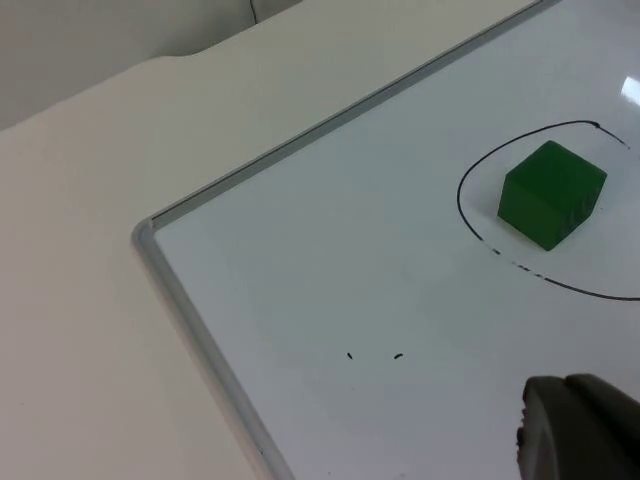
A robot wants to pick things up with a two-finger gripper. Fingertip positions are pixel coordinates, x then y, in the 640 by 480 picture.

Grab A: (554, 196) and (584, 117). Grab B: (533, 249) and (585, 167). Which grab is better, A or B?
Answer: B

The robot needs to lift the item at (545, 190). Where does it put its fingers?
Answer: [[495, 187], [609, 201]]

